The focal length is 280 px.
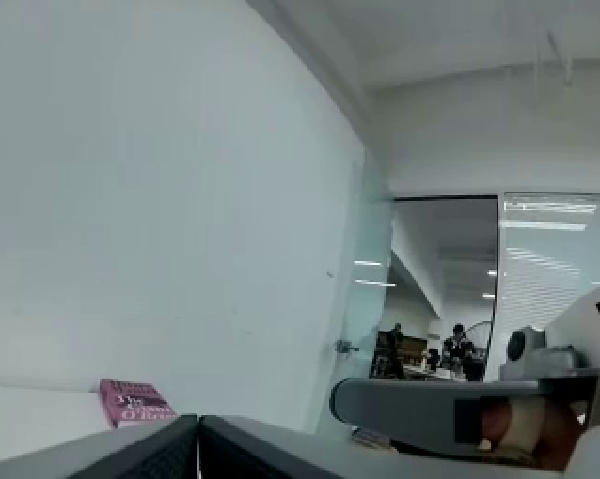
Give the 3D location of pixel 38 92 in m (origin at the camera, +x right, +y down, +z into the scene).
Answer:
(-0.638, -0.428, 0.507)

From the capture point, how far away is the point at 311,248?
1.605 m

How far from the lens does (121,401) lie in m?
0.519

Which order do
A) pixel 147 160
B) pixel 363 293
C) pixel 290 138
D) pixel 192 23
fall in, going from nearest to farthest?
pixel 147 160, pixel 192 23, pixel 290 138, pixel 363 293

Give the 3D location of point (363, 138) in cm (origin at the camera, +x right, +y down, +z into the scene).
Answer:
(61.7, -94.0, 274.3)

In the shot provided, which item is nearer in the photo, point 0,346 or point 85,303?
point 0,346

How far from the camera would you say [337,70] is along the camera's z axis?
2.388 meters

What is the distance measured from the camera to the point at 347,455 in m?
0.072

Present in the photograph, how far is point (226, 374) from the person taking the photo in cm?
104.5

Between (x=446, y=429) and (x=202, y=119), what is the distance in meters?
1.108

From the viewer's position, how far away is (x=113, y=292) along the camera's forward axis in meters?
0.673

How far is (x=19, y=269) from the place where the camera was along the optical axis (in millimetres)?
458

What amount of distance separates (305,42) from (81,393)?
2.502 meters

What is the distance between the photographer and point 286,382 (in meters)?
1.422

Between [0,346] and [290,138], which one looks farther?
[290,138]

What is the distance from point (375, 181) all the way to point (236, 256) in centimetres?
174.3

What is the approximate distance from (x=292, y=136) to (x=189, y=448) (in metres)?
1.540
